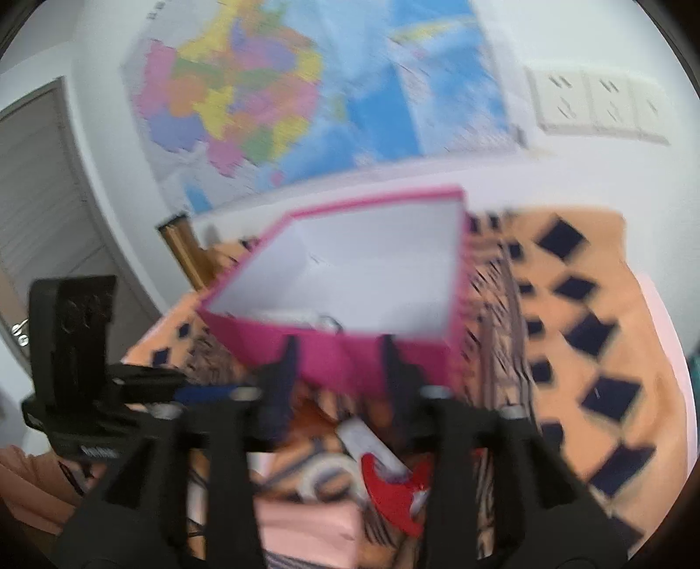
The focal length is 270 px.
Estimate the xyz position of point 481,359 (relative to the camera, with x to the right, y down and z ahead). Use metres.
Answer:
(0.140, 0.083, 0.228)

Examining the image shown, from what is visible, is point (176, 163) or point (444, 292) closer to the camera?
point (444, 292)

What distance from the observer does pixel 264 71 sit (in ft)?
1.144

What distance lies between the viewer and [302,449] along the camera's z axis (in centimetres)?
21.4

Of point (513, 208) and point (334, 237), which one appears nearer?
point (513, 208)

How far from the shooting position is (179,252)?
54.1cm

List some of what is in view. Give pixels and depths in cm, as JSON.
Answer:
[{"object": "pink box", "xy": [350, 363], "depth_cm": 20.5}, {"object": "tape roll", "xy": [323, 475], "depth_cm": 18.4}, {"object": "white tube", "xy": [372, 442], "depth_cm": 17.7}, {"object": "map", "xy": [280, 96], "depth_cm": 37.1}]

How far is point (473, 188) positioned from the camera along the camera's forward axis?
33.4cm

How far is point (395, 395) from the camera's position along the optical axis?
8.8cm

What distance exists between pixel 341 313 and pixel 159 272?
116.6 cm

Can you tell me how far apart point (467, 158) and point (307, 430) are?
1.241ft

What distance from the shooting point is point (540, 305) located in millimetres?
248

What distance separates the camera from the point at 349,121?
35.6cm

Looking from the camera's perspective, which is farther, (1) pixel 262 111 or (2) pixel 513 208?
(1) pixel 262 111

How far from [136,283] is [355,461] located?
5.068 ft

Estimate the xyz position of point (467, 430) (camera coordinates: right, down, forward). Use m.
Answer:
(0.038, 0.046, 0.064)

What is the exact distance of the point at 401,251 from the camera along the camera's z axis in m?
0.404

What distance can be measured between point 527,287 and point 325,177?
1.157 feet
